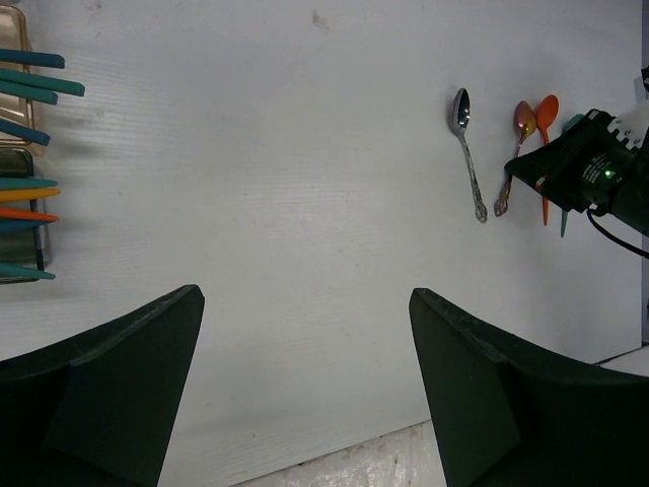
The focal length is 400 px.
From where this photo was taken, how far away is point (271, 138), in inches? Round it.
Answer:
Its depth is about 14 in.
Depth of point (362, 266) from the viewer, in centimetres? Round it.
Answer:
42 cm or so.
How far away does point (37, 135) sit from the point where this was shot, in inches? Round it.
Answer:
Roughly 9 in.
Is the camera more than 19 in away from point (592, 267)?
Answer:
Yes
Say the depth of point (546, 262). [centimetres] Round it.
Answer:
Depth: 55 cm.
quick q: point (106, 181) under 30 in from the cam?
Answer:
Yes
